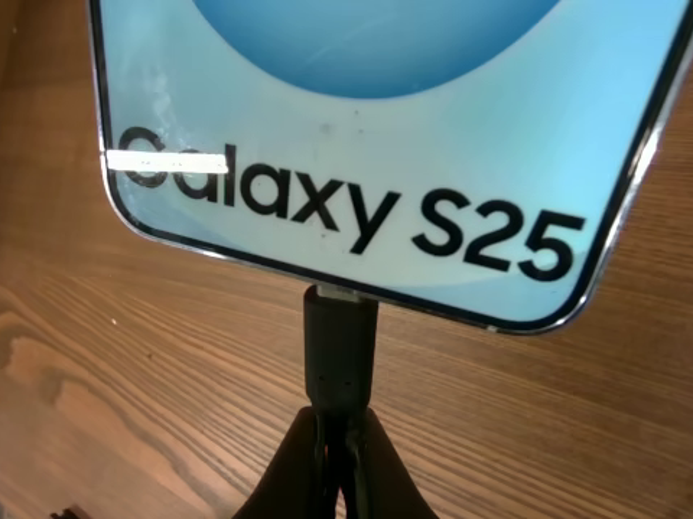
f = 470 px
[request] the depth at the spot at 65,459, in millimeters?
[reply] It's 487 mm away.
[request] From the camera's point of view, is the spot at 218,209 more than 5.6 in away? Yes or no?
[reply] no
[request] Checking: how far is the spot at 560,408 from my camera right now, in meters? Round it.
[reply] Estimated at 0.27 m.
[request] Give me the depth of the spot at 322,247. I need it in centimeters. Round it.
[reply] 6 cm from the camera.
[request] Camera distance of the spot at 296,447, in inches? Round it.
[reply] 3 in or so.
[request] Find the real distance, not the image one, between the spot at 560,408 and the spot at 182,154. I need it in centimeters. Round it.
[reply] It comes to 27 cm.
